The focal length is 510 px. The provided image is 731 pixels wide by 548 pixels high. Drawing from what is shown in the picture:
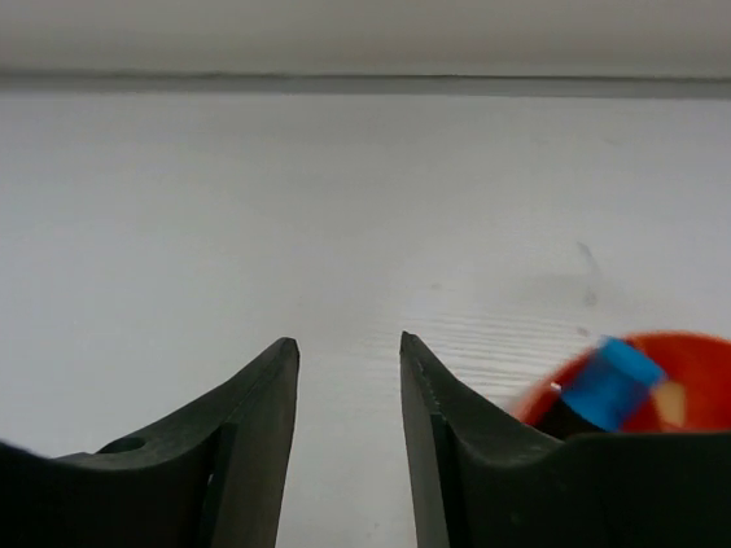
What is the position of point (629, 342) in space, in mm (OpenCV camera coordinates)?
(112, 29, 216)

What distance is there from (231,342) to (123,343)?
0.073 metres

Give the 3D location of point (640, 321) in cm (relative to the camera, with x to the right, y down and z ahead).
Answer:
(16.4, 2.9, 30.3)

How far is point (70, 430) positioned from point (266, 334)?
0.447ft

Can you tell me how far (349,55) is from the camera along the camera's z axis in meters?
0.388

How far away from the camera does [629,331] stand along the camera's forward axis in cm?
30.2

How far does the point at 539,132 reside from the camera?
352mm

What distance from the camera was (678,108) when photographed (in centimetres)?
34.8

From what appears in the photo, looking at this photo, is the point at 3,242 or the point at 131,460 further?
the point at 3,242

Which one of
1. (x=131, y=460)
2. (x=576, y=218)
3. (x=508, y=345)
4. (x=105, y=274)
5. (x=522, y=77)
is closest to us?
(x=131, y=460)

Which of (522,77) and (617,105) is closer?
(617,105)

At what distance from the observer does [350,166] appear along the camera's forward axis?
35.9 centimetres

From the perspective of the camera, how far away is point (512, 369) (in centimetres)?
30.1

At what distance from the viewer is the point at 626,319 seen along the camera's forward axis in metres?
0.304

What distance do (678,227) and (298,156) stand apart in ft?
0.836

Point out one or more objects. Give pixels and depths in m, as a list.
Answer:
- orange pot (717,353): 0.205 m

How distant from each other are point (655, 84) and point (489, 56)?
11.9 centimetres

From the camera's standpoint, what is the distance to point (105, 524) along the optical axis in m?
0.047
